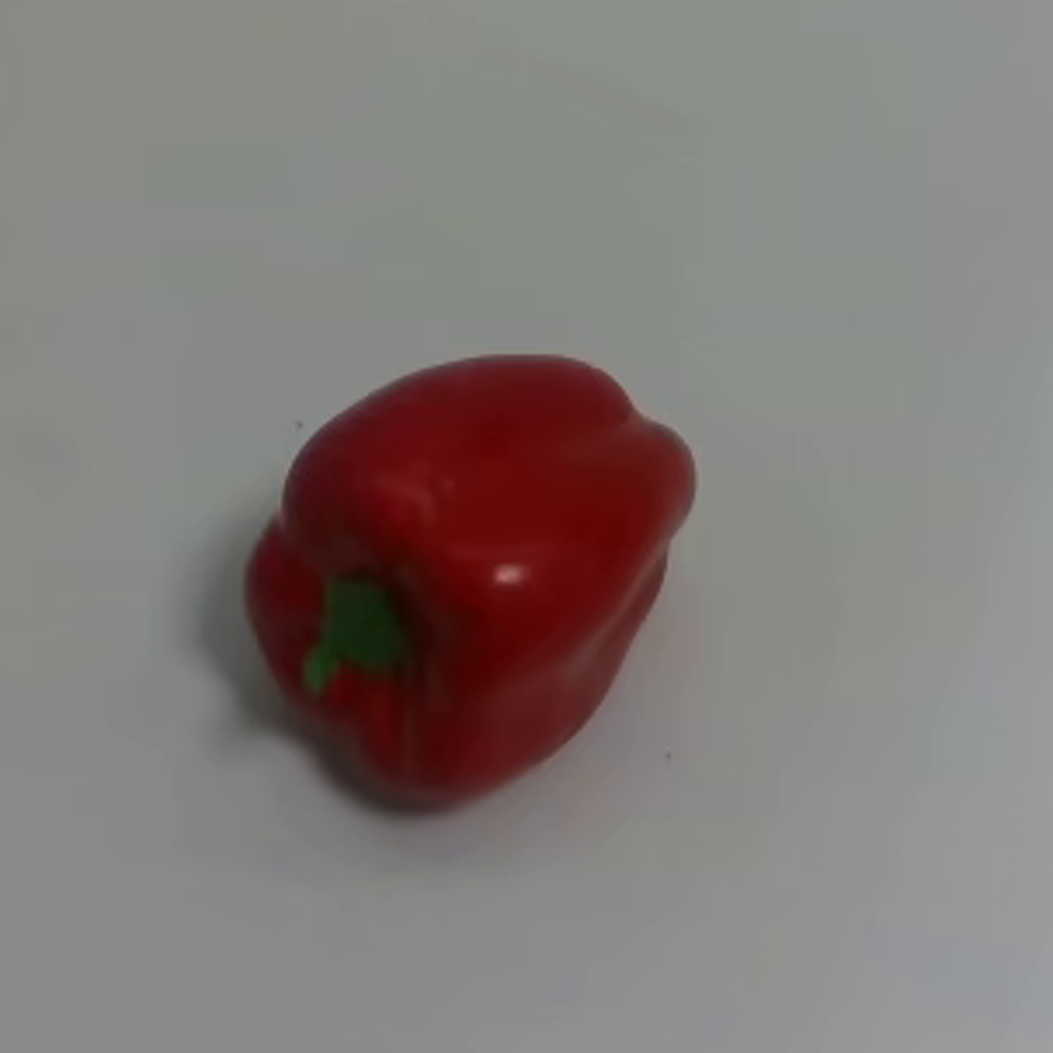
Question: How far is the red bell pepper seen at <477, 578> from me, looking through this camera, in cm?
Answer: 36.7 cm

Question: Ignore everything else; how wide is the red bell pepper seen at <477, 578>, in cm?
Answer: 8.9 cm

